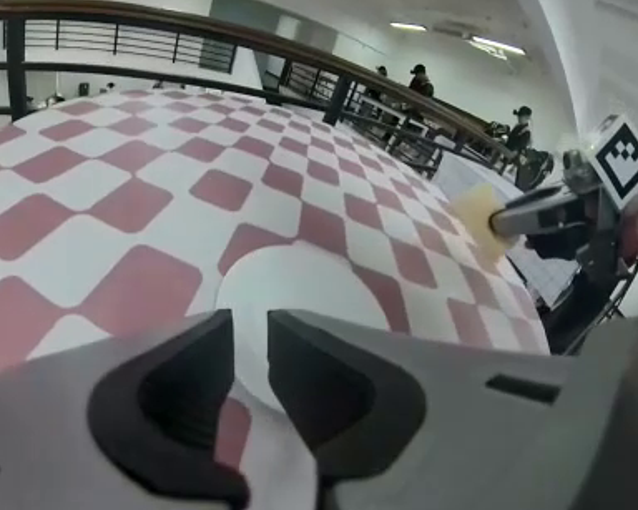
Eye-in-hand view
depth reading for the plate at [306, 288] (inches)	9.3
farther item, the surface at [396, 10] vs the surface at [140, 215]	surface at [396, 10]
farther one between the surface at [446, 20] and the surface at [298, 102]	surface at [446, 20]
depth reading for the surface at [221, 5] (inches)	138.7
estimated depth of the surface at [422, 105] (inches)	50.3
estimated 3D distance, the plate at [306, 288] to the surface at [396, 10] (inches)	305.8
